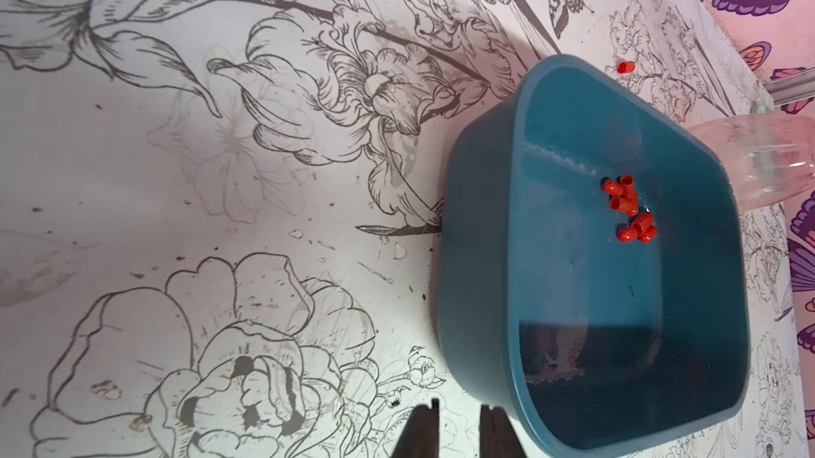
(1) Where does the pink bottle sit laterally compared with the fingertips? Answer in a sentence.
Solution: To line the gripper up with the pink bottle, it needs to move 26.6 cm right.
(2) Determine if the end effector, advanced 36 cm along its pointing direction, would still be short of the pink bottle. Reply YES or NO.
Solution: NO.
